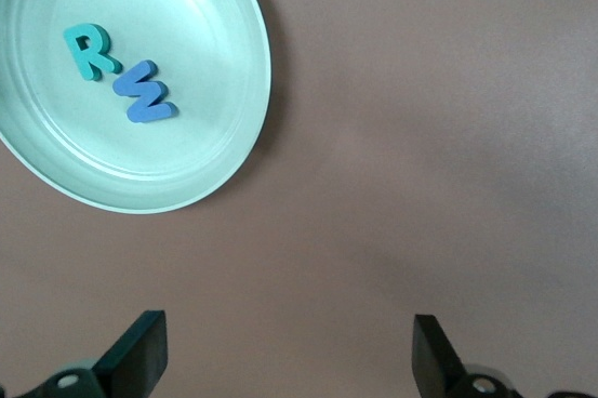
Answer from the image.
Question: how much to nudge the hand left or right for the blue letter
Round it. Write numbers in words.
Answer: Left: ten centimetres.

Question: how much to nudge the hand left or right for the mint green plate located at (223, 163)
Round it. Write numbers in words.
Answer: Left: five centimetres.

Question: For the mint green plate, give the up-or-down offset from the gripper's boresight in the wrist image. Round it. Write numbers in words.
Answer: Up: six centimetres.

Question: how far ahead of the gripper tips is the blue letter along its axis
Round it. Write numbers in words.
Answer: Twelve centimetres.

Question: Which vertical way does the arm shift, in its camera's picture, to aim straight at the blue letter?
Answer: Up.

